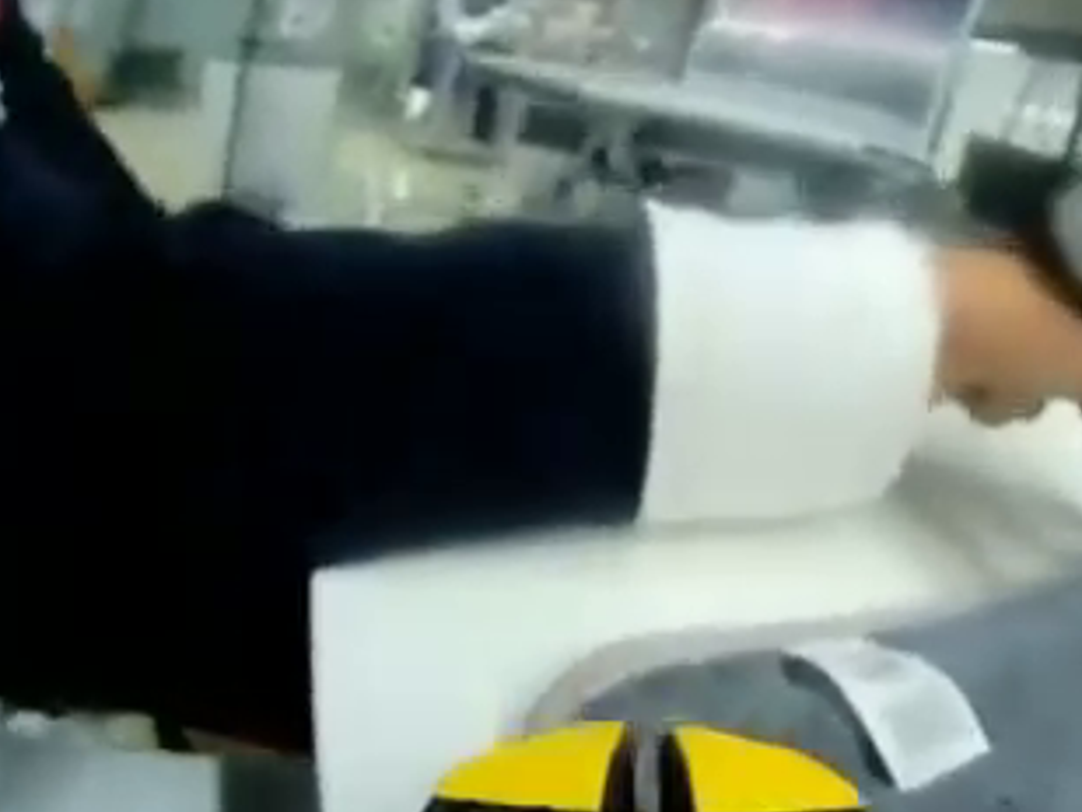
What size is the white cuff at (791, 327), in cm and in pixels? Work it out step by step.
True size ≈ 8.7 cm
Endpoints: (787, 512), (794, 222)
Size in pixels = sqrt((794 - 787)^2 + (512 - 222)^2) = 290 px
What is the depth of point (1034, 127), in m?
3.337
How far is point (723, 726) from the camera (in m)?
0.145
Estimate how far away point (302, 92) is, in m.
3.054
